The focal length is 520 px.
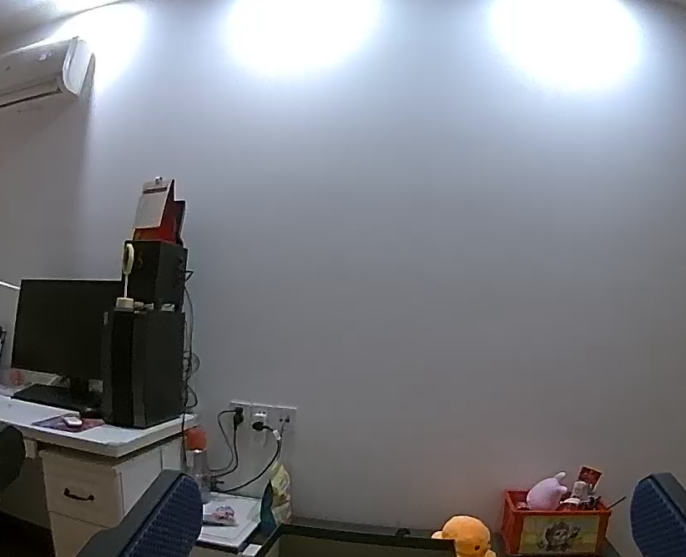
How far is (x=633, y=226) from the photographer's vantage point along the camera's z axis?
1.623 metres

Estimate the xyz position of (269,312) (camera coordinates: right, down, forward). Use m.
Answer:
(-0.258, 0.115, 1.784)

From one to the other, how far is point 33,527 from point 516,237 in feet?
8.157

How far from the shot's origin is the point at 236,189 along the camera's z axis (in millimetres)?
1859

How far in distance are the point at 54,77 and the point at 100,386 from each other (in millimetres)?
1372

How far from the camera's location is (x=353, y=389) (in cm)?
170.7

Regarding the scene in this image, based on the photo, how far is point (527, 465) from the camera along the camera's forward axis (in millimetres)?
1585

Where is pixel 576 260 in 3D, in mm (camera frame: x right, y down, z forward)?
(795, -73, 1642)

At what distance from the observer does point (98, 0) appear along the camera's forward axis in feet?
6.835

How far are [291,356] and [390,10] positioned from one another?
139.4cm

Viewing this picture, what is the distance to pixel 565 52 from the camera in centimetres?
173.8

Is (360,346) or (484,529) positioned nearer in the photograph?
(484,529)

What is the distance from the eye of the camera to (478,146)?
174.1 cm

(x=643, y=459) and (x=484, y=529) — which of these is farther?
(x=643, y=459)

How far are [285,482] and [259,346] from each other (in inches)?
18.73

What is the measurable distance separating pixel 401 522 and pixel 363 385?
19.70 inches

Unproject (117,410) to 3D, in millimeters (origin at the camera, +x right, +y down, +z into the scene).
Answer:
(-720, 393, 1472)

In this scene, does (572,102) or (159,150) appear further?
(159,150)

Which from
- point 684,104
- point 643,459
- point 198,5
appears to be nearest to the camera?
point 643,459

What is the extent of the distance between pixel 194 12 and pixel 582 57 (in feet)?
5.392

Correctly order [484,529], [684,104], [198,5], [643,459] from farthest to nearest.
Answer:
[198,5]
[684,104]
[643,459]
[484,529]

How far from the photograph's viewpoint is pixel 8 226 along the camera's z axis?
2.056 meters

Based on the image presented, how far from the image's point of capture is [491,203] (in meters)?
1.710
